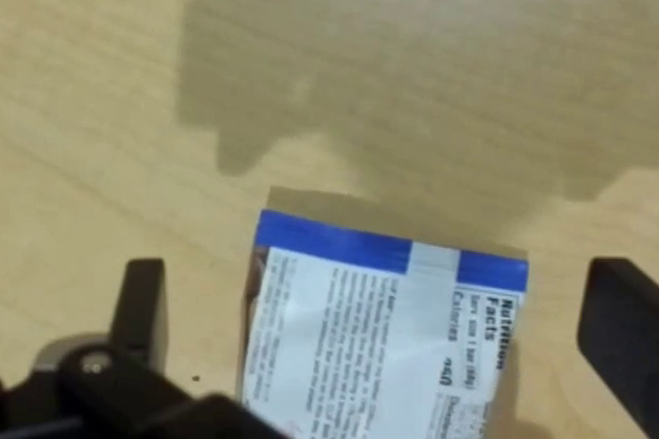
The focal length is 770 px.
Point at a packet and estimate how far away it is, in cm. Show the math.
Location: (383, 349)
Endpoints: (246, 319), (502, 374)
Apparent size = sqrt((502 - 246)^2 + (374 - 319)^2) = 262 px
True size ≈ 7.0 cm
Depth = focal length * true size / apparent size = 770 * 7.0 / 262 = 20.6 cm
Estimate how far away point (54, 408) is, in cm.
11.2
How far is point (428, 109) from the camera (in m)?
0.21
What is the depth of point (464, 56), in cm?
20.9
